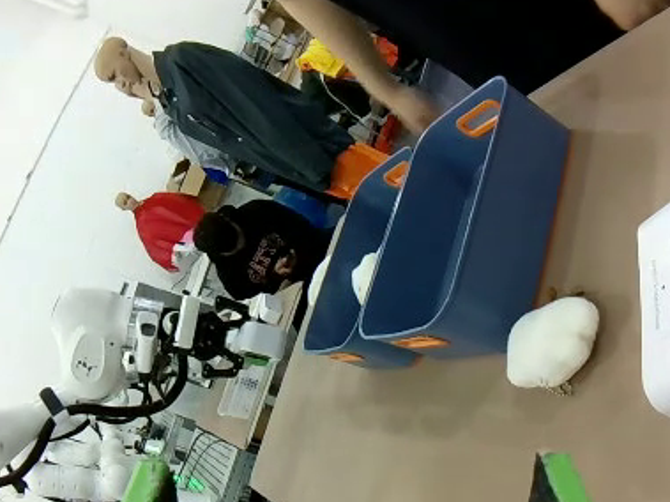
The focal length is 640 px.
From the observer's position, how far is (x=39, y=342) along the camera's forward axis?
14.599 ft

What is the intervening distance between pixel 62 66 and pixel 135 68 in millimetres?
3046

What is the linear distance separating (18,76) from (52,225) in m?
1.262

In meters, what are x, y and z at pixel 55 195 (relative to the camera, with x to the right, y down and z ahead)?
(-2.162, -0.456, 4.662)

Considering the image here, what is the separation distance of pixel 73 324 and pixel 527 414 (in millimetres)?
708

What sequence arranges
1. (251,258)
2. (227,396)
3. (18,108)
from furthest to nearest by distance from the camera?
1. (18,108)
2. (251,258)
3. (227,396)

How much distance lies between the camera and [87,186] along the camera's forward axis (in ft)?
15.711

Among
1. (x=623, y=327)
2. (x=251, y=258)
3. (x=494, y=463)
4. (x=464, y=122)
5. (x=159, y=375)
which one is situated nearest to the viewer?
(x=623, y=327)

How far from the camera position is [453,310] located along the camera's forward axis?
535mm

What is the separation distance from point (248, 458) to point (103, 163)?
139.85 inches

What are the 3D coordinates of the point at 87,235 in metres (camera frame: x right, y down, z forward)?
(-1.922, -0.136, 4.750)

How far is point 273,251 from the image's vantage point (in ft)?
9.661

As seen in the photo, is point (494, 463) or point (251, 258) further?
point (251, 258)

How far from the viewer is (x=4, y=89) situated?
14.904 ft

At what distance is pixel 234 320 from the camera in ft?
3.376

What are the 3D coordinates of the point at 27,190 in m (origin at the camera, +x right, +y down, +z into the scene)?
(-2.364, -0.499, 4.558)

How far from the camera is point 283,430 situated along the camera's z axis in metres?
1.172

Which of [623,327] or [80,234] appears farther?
[80,234]

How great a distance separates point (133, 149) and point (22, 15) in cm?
153.9

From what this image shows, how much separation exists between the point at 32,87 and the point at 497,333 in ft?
16.508

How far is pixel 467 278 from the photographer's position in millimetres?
541

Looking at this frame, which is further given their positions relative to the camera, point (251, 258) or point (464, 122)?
point (251, 258)

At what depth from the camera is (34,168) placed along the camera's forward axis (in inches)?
181.11
